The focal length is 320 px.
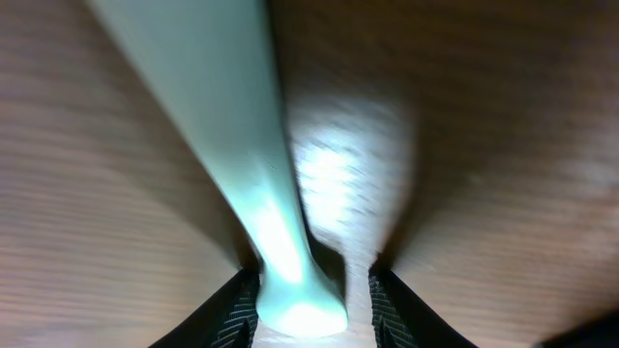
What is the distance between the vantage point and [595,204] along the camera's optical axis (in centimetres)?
7.0

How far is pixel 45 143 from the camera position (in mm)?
60

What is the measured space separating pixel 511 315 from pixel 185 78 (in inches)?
5.22

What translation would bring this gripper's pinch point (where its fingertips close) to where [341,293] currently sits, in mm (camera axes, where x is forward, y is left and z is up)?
(8, -11, -6)

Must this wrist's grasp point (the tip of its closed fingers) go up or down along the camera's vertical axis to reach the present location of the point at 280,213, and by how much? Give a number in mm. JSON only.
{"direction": "up", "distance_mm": 25}

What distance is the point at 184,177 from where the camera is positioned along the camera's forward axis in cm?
6.5

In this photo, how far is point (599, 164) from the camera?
62 millimetres

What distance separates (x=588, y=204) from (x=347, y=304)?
0.244 ft

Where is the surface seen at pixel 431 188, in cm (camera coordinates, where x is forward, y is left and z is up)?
(6.8, -2.6, -0.3)

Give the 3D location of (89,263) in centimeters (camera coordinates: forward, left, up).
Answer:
(9.3, 6.7, -2.7)

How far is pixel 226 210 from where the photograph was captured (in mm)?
73

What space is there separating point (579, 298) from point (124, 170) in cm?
14.0

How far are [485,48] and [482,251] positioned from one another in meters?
0.059

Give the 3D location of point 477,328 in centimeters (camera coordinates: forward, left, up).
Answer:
(12.4, -6.6, -6.1)

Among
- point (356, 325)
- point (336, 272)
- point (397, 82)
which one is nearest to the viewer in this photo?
point (397, 82)

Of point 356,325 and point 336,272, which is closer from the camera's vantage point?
point 336,272

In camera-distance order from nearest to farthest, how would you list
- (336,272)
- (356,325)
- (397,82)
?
(397,82) < (336,272) < (356,325)

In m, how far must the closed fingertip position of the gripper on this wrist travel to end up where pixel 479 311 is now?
0.066

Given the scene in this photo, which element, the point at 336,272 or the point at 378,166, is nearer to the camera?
the point at 378,166

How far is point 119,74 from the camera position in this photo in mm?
49

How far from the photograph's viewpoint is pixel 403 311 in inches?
2.58

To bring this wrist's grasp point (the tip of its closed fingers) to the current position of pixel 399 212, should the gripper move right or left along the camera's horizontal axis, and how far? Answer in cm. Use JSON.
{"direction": "right", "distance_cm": 2.2}

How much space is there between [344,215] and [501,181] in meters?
0.034

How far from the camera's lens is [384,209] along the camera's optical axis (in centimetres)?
7.3

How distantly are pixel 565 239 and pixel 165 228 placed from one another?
0.102 metres

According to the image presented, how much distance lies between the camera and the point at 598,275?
9.2 centimetres

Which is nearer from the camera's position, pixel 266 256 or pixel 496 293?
pixel 266 256
